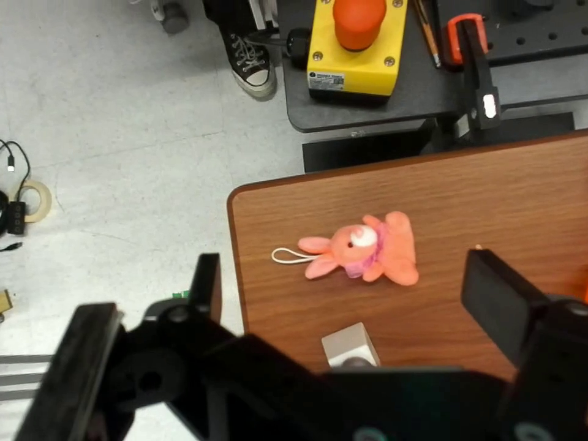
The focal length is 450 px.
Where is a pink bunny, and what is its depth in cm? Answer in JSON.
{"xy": [369, 248], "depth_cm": 33.1}
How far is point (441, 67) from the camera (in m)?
0.40
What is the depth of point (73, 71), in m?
1.25
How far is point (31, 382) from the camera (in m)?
1.03
